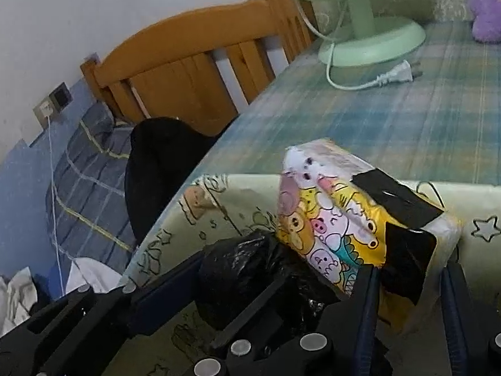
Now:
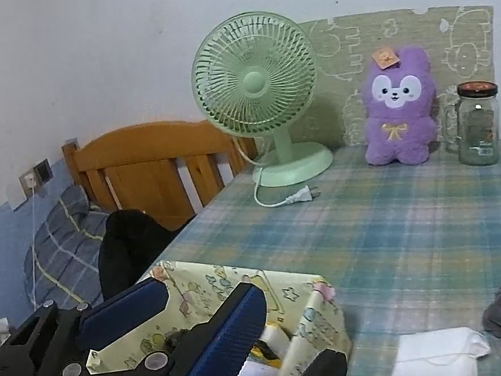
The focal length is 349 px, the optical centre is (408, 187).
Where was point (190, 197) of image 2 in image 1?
[232, 94]
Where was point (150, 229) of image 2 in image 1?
[183, 136]
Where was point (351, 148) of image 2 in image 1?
[445, 24]
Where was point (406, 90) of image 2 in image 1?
out of view
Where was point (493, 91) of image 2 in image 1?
out of view
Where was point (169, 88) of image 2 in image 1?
out of view
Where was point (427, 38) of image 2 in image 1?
out of view
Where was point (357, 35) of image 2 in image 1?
out of view
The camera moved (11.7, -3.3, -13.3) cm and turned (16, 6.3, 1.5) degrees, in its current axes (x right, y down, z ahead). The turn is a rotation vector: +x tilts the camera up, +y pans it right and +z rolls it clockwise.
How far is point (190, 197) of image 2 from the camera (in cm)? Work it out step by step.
In image 1: (232, 94)
Lens distortion: too large to triangulate
Estimated depth ≈ 88.5 cm
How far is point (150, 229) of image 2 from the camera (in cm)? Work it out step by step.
In image 1: (183, 136)
Lens distortion: too large to triangulate
Estimated depth ≈ 77.5 cm
